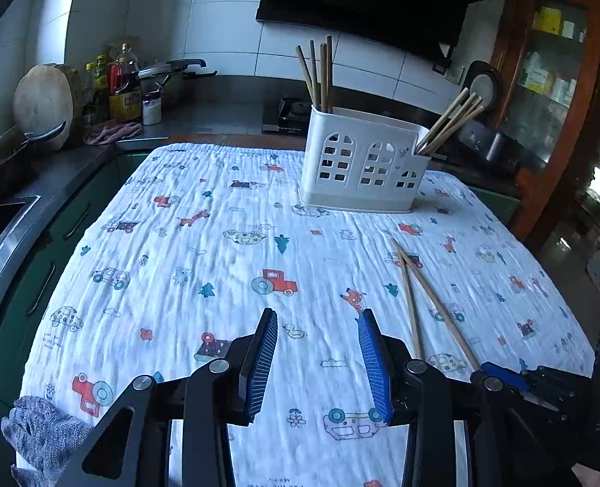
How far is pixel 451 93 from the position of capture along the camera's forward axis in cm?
105.3

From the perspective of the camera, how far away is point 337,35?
868 millimetres

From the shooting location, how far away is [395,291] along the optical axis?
0.915 feet

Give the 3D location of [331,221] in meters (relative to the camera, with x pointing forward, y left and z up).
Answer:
(0.370, -0.044, 0.031)

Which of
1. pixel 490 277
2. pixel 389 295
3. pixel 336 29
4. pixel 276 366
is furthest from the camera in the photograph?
pixel 336 29

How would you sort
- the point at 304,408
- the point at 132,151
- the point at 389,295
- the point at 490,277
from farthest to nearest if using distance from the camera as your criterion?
the point at 132,151 → the point at 490,277 → the point at 389,295 → the point at 304,408

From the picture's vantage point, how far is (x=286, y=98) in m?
0.887

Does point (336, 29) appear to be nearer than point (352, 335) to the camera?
No

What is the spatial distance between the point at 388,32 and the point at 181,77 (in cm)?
86.9

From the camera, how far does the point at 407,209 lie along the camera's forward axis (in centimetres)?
42.5

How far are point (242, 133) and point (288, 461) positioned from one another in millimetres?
711

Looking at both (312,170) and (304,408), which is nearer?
(304,408)

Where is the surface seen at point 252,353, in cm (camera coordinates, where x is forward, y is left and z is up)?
(8.6, 1.7, -3.9)

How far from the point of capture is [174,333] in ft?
0.670

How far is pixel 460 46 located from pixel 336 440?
5.113ft

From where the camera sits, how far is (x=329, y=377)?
0.196 metres

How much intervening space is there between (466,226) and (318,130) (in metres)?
0.336

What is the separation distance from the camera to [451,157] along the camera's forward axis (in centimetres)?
88.6

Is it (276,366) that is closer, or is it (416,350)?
(276,366)

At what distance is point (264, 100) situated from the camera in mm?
1024

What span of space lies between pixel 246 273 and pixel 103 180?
1.943 feet

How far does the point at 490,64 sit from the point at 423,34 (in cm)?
48.8

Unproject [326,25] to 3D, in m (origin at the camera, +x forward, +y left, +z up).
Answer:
(0.793, -0.087, 0.886)
